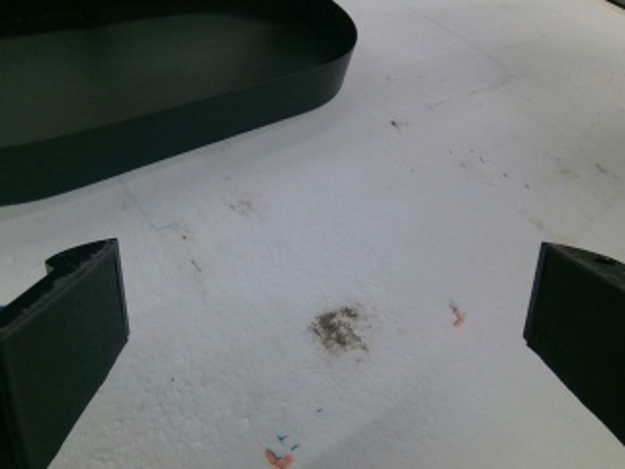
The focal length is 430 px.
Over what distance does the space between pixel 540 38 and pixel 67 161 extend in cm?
51.0

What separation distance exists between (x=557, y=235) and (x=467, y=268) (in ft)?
0.239

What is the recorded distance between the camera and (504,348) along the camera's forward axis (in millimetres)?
188

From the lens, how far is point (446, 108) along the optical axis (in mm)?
322

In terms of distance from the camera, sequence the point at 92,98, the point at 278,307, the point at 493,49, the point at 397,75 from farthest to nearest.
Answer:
1. the point at 493,49
2. the point at 397,75
3. the point at 92,98
4. the point at 278,307

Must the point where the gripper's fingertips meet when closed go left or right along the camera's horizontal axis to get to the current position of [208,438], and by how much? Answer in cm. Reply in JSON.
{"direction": "left", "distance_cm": 3.6}

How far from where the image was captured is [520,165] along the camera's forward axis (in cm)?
29.2

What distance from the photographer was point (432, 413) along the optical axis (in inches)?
6.35

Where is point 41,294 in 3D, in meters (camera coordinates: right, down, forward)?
(-0.041, 0.009, 0.061)

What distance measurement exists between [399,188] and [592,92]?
287 mm

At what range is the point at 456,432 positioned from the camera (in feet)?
0.519

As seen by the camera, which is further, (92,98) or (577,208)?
(577,208)

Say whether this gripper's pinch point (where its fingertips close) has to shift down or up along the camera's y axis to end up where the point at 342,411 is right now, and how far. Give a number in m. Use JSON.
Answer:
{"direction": "down", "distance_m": 0.056}

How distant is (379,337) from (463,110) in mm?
219

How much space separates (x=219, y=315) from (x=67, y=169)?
0.094 metres

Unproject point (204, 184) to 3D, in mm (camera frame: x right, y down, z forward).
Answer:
(-55, -25, 211)

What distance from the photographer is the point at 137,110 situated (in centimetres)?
23.5

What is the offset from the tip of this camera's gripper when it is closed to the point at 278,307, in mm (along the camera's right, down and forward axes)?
(-16, 23, 61)

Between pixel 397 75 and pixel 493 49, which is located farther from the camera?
pixel 493 49

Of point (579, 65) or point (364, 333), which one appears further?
point (579, 65)

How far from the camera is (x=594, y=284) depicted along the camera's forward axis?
8.0 cm

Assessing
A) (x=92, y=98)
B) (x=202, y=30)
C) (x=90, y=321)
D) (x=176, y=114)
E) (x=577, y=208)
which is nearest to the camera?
(x=90, y=321)

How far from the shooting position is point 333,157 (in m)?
0.251

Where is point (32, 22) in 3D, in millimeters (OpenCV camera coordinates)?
(-185, -140, 265)

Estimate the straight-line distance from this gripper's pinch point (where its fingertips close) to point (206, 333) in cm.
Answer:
6.9

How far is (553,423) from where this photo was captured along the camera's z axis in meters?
0.171

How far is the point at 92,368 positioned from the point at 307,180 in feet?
0.563
